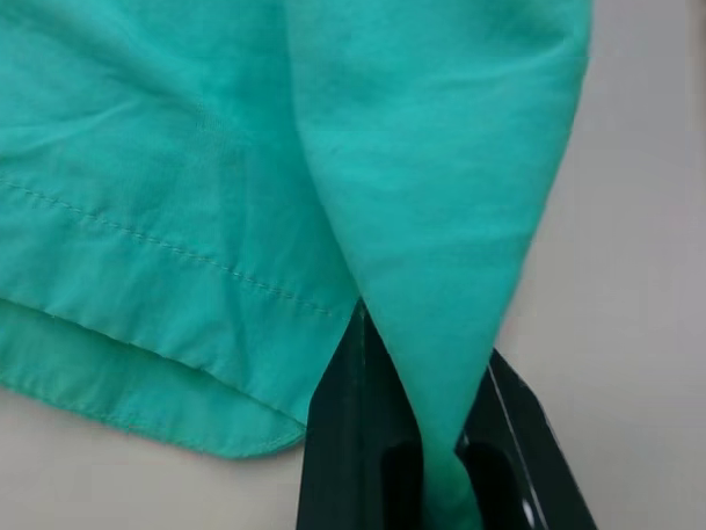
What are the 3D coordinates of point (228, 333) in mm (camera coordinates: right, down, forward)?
(-26, 14, 94)

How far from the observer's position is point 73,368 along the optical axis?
0.095 m

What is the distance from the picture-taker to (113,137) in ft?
0.316

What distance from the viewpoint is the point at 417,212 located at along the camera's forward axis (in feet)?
0.233

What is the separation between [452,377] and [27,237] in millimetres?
87

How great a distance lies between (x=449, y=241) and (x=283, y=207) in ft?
0.134

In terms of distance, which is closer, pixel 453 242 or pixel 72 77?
pixel 453 242

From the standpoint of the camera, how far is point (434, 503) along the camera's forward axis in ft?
0.201

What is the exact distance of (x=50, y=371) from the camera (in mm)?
95

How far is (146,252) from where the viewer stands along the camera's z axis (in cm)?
9.3

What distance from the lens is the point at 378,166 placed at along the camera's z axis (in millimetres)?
78

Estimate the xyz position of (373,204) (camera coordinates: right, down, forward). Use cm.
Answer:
(0.3, -1.0, 7.3)

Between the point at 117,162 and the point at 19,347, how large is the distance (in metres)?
0.044

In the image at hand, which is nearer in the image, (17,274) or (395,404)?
(395,404)

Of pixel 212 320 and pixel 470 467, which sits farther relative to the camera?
pixel 212 320

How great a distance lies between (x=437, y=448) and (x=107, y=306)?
0.070 m

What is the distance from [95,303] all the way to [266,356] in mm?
36

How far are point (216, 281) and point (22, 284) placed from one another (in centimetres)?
3.9

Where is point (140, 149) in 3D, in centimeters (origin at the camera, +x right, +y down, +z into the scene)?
(-4.5, -2.4, 9.6)

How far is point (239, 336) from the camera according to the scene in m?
0.095

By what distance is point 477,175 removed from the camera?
75 mm
